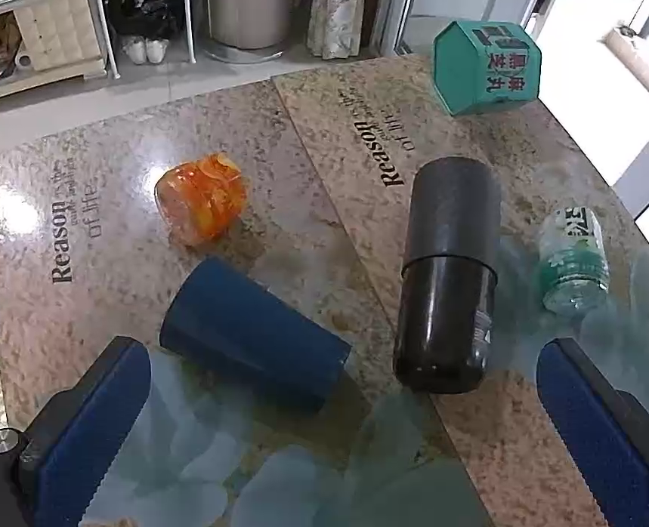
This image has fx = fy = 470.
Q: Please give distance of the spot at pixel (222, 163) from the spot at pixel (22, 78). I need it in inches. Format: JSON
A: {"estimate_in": 62.1}
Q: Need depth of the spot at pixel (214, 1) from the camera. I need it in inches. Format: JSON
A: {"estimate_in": 58.1}
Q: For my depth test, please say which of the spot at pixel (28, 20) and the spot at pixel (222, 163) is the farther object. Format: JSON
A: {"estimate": "spot at pixel (28, 20)"}
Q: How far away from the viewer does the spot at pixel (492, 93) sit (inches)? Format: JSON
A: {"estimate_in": 17.4}
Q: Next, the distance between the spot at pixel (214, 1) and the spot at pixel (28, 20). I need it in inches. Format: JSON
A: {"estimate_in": 27.7}
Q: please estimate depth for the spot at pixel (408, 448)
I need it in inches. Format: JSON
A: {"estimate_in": 12.9}
